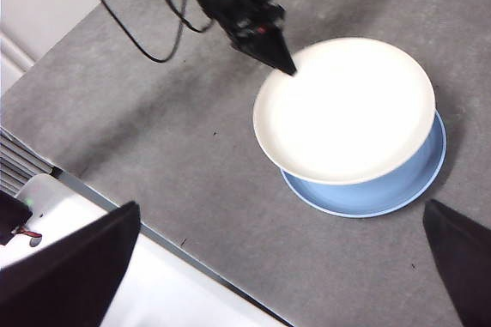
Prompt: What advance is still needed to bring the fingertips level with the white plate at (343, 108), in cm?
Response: Approximately 31.2 cm.

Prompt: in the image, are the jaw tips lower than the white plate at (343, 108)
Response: Yes.

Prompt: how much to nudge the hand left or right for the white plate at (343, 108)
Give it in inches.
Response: My estimate is 2.8 in to the right.

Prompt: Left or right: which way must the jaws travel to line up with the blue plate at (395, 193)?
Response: Looks like right.

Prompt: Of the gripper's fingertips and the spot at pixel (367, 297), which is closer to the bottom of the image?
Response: The spot at pixel (367, 297) is closer to the bottom edge than the gripper's fingertips.

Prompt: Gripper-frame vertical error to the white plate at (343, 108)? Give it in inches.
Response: Move 3.0 in down.

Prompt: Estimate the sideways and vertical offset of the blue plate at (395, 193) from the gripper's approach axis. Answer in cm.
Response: You'd move 12.7 cm to the right and 16.3 cm down.

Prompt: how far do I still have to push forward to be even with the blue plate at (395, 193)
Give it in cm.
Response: About 27.2 cm.

